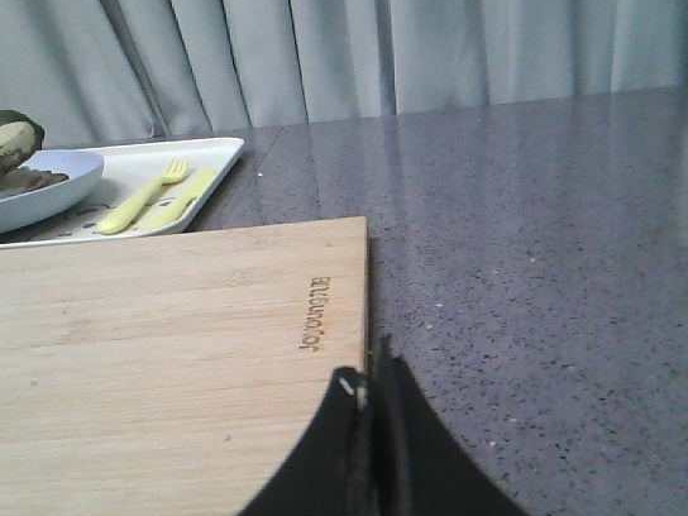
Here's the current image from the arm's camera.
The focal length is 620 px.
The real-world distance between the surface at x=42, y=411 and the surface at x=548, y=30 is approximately 63.5 cm.
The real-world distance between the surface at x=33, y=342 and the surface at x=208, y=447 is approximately 13.5 cm.
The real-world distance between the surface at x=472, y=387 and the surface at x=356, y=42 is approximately 54.7 cm.
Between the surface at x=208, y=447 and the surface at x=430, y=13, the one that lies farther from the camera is the surface at x=430, y=13.
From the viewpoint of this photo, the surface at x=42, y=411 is 25.6 cm away.
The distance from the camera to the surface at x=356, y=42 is 71.5 cm.
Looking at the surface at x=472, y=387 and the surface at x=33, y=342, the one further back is the surface at x=33, y=342.
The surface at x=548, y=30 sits 68.5 cm from the camera.
